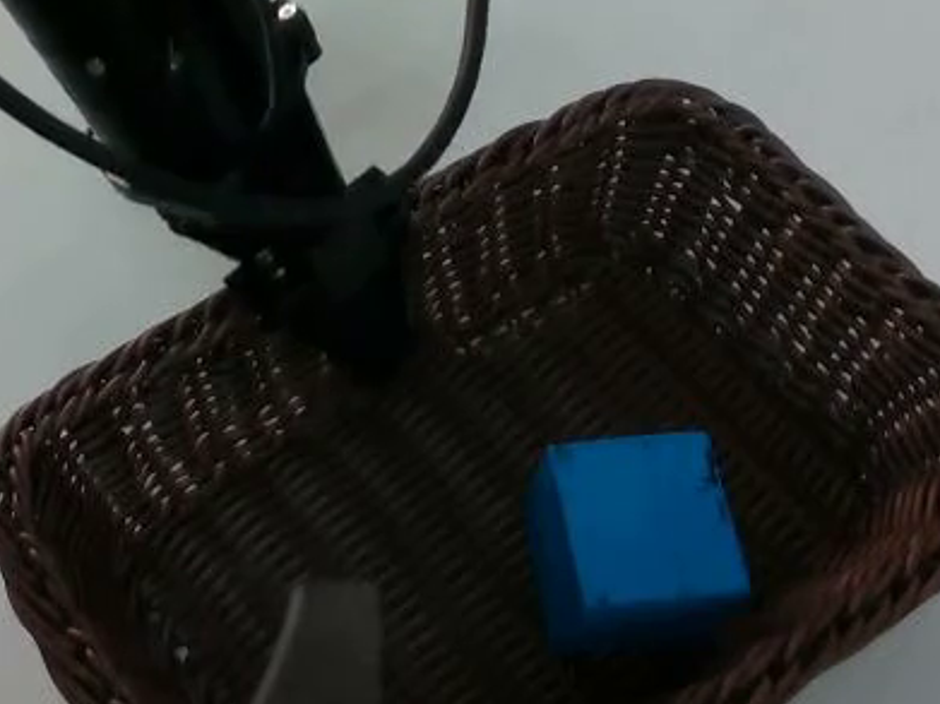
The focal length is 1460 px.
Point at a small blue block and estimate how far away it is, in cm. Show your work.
Location: (633, 532)
Endpoints: (622, 438), (651, 645)
Apparent size = sqrt((651 - 622)^2 + (645 - 438)^2) = 209 px
Physical size ≈ 6.3 cm
Depth = focal length * physical size / apparent size = 1460 * 6.3 / 209 = 44.0 cm
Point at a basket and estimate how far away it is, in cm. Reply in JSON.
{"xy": [633, 265], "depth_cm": 54.6}
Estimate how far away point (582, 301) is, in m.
0.540
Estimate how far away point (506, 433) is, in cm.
50.9
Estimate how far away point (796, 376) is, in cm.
51.1
